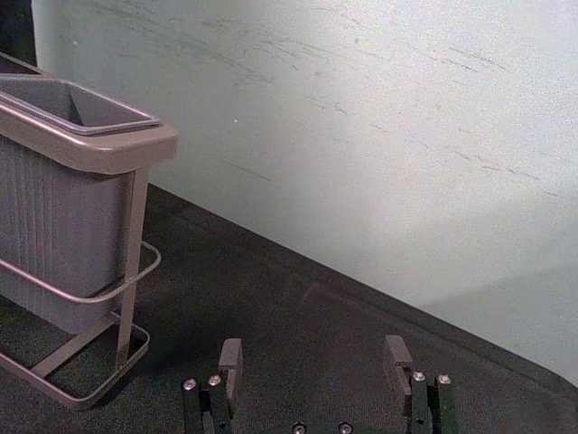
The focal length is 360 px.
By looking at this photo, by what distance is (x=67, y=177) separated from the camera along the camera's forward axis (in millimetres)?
152

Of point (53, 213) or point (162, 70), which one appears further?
point (162, 70)

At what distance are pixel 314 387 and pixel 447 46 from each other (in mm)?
542

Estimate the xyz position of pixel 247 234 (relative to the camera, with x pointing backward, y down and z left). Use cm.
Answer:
(-43.2, 2.0, 5.0)

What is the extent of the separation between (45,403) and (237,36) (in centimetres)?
62.9

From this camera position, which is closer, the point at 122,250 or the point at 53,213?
the point at 53,213

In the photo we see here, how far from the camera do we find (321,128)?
662 millimetres

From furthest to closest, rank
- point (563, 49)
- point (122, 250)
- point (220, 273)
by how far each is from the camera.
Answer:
point (563, 49) > point (220, 273) > point (122, 250)

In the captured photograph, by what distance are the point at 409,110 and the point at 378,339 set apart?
1.369ft

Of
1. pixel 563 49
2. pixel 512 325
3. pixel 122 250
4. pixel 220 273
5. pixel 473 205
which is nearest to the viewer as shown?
pixel 122 250

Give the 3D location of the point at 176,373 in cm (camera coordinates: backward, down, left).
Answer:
(-24.5, 10.8, 7.7)

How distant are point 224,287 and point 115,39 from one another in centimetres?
65.6

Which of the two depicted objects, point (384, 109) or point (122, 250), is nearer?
point (122, 250)

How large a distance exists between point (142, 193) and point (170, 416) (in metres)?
0.144

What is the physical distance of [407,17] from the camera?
1.831 feet

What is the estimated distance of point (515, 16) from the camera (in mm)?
517

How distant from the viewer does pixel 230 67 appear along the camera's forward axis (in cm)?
67.4

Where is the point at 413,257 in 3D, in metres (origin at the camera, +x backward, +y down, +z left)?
(-0.697, 0.077, -0.245)

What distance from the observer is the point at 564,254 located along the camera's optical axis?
0.610 m

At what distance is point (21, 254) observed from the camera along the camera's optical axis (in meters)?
0.182

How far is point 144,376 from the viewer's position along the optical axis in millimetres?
236

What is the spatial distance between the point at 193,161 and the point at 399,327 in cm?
57.2

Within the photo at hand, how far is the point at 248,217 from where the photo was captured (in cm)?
78.2
